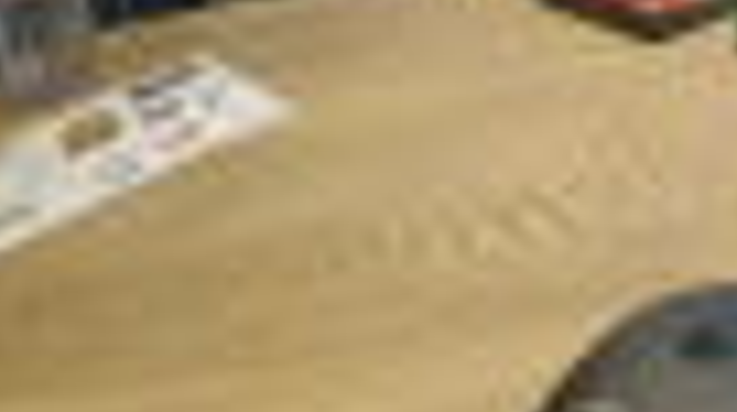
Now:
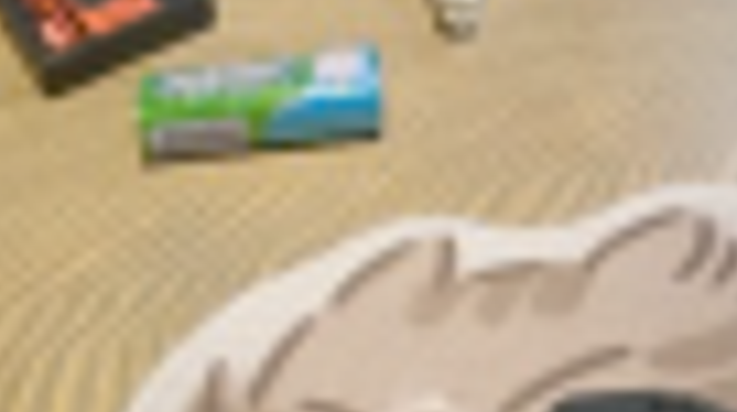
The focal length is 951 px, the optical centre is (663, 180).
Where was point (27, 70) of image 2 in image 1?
[619, 32]
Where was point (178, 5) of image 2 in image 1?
out of view
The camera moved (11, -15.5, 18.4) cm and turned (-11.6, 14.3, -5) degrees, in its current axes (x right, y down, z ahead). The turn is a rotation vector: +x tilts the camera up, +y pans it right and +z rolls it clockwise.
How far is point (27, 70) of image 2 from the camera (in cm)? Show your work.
In image 1: (619, 32)
Lens distortion: too large to triangulate
Depth ≈ 31.4 cm
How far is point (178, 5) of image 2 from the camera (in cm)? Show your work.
In image 1: out of view, so can't triangulate
Depth ≈ 33.3 cm
